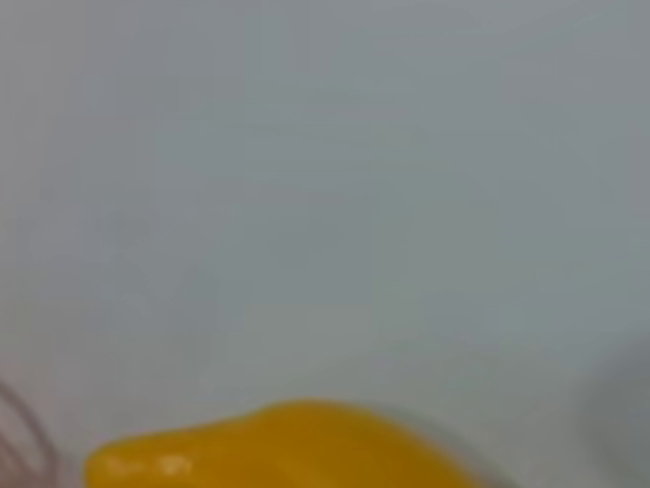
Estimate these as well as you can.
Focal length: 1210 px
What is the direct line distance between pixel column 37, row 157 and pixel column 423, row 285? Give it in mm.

111 mm.

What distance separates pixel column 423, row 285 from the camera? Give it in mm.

269 mm.

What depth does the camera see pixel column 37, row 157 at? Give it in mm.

313 mm.

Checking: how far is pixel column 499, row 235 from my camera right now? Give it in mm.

270 mm.

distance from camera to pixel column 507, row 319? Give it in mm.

260 mm.

